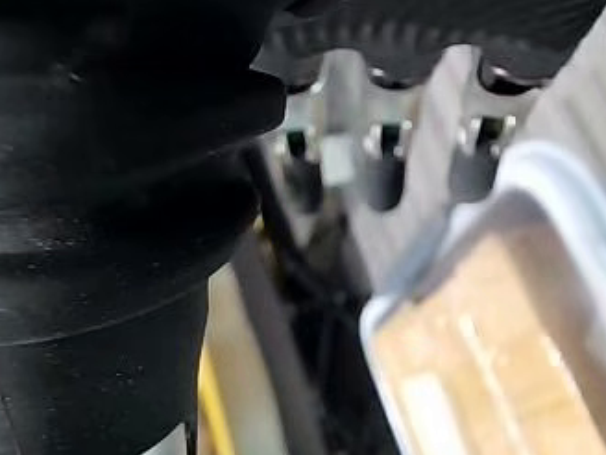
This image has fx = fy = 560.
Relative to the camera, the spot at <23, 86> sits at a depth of 0.051m.
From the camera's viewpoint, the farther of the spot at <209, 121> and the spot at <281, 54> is the spot at <281, 54>.
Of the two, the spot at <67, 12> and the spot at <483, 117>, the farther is the spot at <483, 117>.
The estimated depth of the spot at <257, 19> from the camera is 0.065m.
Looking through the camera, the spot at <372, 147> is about 0.184m away.
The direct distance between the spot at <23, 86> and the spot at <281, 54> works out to 0.065m.
